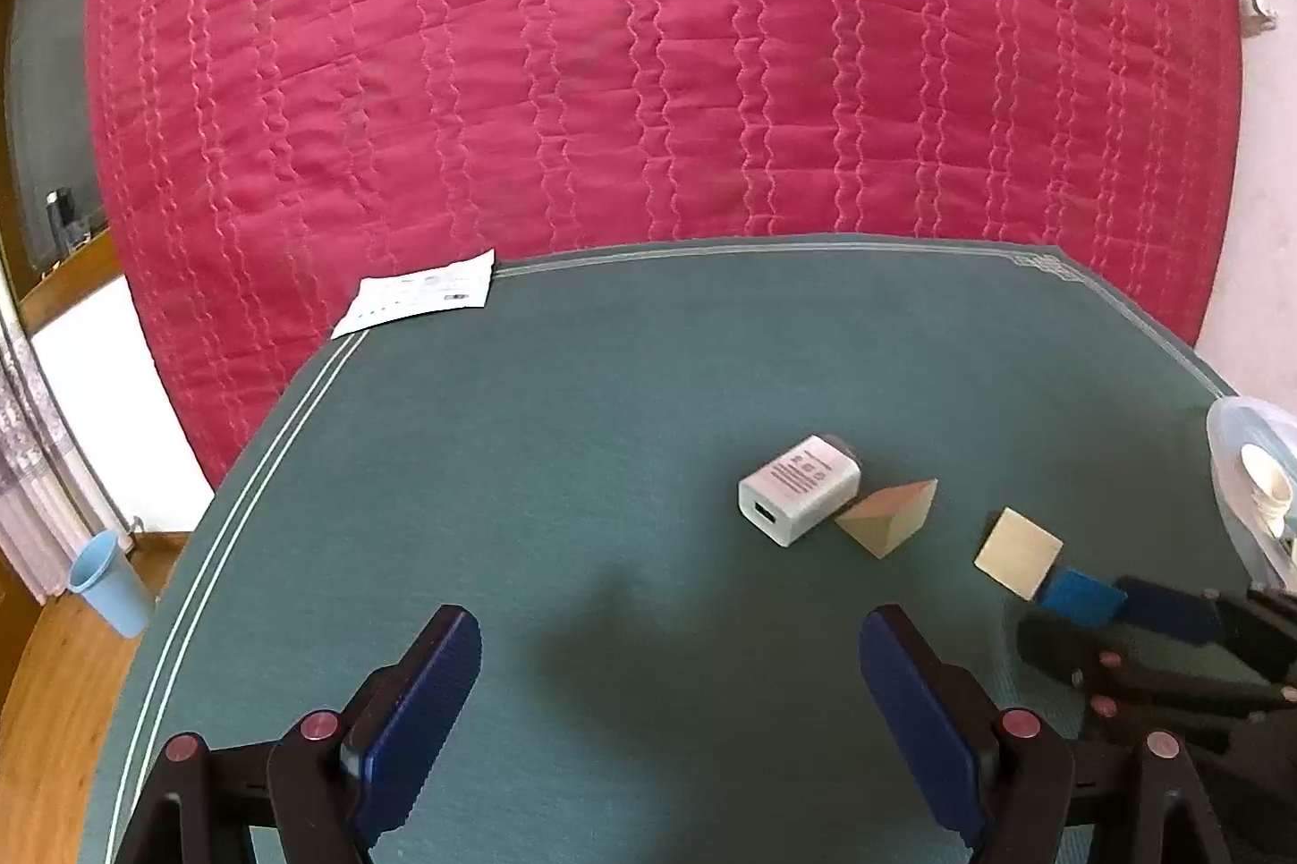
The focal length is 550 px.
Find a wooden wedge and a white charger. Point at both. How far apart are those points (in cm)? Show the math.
Wooden wedge: at (890, 520), depth ~ 19.5 cm
White charger: at (796, 493), depth ~ 21.0 cm
Gap in the image plane ~ 3.5 cm
Depth gap = 21.0 - 19.5 = 1.5 cm
Total distance = sqrt(gap in the image plane**2 + depth gap**2) = sqrt(3.5**2 + 1.5**2) = 3.8 cm
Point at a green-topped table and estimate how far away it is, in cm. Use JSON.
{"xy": [581, 457], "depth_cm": 26.7}
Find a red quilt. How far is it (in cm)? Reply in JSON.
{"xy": [671, 55], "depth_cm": 41.7}
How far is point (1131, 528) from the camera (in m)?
0.202
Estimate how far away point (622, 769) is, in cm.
15.1
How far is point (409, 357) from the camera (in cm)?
36.3
